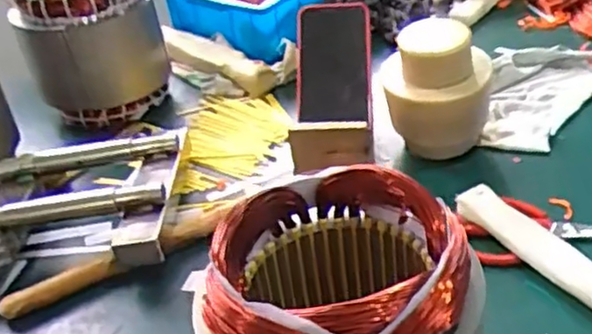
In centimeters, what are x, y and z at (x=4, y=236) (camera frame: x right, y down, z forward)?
(-25.0, 6.0, 62.5)

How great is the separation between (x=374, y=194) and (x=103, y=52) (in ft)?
1.524

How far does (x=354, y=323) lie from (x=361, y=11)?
0.502 meters

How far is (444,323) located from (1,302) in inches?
15.66

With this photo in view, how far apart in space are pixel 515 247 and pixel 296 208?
24.6cm

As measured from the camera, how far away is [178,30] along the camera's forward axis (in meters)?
0.950

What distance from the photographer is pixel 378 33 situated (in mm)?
951

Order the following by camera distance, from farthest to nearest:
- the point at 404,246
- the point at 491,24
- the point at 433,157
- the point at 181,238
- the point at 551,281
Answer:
the point at 491,24 → the point at 433,157 → the point at 181,238 → the point at 551,281 → the point at 404,246

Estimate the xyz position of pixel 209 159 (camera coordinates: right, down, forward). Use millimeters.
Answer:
(-89, -7, 735)

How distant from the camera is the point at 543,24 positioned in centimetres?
94.3

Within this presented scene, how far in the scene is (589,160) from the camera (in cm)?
66.2

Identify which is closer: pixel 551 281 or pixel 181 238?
pixel 551 281

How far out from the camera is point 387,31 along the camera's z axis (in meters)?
0.934

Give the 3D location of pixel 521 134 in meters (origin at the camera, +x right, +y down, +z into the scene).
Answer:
(0.241, -0.035, 0.704)

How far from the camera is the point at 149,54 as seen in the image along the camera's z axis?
0.820m

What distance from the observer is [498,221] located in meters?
0.586

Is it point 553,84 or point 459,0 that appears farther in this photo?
point 459,0

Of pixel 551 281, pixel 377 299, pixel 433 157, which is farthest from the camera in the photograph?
pixel 433 157

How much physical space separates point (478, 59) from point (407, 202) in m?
0.343

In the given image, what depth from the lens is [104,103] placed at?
30.95 inches

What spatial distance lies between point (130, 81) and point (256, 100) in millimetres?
142

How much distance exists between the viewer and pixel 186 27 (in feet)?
3.109

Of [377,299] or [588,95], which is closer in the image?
[377,299]
